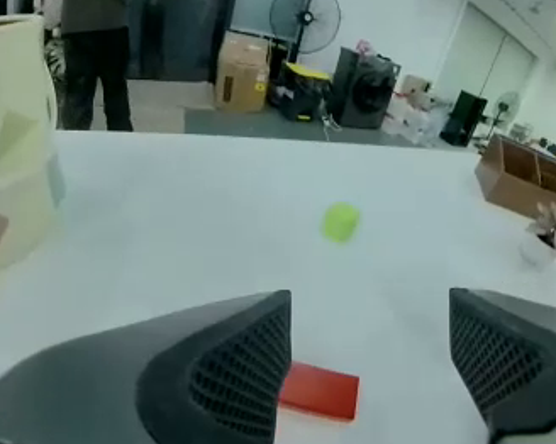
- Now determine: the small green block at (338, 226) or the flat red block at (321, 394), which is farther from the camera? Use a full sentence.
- For the small green block at (338, 226) versus the flat red block at (321, 394), the deeper object is the small green block.
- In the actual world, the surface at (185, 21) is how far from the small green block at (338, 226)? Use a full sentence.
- The small green block at (338, 226) lies at a distance from the surface at (185, 21) of about 3.334 meters.
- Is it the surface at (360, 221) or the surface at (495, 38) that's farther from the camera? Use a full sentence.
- Between the surface at (360, 221) and the surface at (495, 38), the greater distance from the camera belongs to the surface at (495, 38).
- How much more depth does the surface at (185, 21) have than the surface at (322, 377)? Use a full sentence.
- The distance from the camera to the surface at (185, 21) exceeds that to the surface at (322, 377) by 2.302 meters.
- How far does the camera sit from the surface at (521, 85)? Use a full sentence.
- From the lens, the surface at (521, 85) is about 3.628 meters away.
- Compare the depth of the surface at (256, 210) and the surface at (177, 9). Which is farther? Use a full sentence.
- In terms of distance to the camera, between the surface at (256, 210) and the surface at (177, 9) the larger belongs to the surface at (177, 9).
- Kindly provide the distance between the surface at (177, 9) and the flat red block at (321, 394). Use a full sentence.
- The direct distance between the surface at (177, 9) and the flat red block at (321, 394) works out to 3.483 meters.
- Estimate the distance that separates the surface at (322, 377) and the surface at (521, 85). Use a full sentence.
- The straight-line distance between the surface at (322, 377) and the surface at (521, 85) is 7.350 meters.
